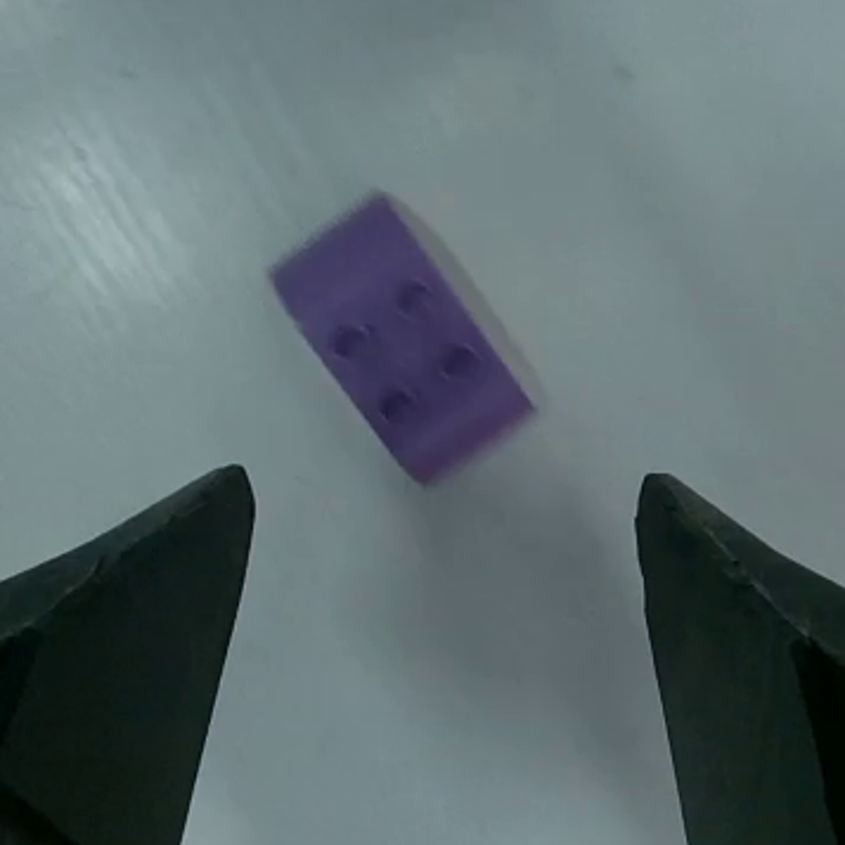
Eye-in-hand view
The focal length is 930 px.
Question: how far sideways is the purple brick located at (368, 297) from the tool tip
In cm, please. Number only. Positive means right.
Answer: -1.8

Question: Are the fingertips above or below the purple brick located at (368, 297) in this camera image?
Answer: below

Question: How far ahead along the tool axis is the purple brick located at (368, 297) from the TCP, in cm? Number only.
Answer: 6.2

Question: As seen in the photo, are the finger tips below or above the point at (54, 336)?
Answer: below

